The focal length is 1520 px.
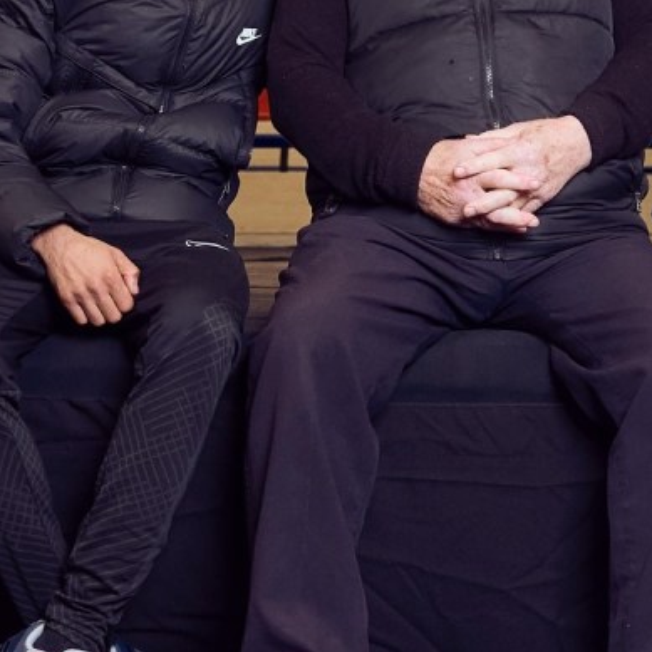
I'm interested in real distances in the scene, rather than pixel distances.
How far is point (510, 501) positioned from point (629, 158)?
49cm

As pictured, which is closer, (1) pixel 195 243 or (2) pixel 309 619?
(2) pixel 309 619

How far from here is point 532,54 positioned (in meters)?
2.04

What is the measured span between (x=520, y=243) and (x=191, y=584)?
60cm

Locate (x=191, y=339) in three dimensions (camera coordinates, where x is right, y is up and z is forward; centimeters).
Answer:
(-16, -2, 181)

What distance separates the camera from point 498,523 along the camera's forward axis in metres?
1.89

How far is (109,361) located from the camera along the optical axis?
1.91 m

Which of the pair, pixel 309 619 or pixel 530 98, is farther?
pixel 530 98

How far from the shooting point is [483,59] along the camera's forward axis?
203 centimetres

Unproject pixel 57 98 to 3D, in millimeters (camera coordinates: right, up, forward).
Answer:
(-374, 318, 2111)

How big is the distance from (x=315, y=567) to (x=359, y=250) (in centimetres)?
42

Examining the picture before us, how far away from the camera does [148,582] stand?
1.91 metres

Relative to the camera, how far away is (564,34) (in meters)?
2.06

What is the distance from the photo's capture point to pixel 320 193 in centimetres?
211

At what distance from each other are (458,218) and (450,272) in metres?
0.07

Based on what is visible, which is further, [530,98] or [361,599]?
[530,98]

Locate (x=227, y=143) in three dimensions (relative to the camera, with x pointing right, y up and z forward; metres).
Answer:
(-0.14, 0.26, 2.12)

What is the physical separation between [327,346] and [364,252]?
184mm

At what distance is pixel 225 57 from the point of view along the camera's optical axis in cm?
215

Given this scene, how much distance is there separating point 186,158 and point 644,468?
2.52ft

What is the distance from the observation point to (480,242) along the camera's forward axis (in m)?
1.94
